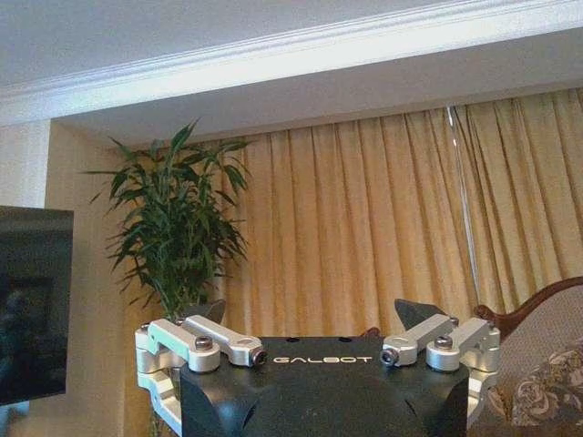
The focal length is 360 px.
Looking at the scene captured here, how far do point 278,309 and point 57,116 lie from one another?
1.873 metres

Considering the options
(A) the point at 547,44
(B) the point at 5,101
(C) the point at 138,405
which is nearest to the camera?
(A) the point at 547,44

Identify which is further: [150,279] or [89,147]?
[89,147]

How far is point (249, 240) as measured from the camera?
263.8 cm

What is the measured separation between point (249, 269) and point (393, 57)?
1.640 meters

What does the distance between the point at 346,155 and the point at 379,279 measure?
0.932 metres

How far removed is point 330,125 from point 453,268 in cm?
134.4

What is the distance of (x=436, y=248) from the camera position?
2399 millimetres

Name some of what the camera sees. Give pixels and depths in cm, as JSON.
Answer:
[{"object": "black screen", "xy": [32, 301], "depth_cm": 177.0}]

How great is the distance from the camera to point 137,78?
6.950 feet

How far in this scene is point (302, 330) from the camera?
2.422 meters

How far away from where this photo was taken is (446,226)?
241.0 centimetres

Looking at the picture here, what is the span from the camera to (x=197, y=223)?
1966 mm

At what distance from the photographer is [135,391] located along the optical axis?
94.47 inches

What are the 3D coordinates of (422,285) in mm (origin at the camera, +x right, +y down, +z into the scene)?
(859, 414, 2381)

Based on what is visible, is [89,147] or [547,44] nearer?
[547,44]

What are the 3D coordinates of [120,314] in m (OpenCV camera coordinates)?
(-1.259, 0.668, 2.606)

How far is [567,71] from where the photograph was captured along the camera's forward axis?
6.913 feet
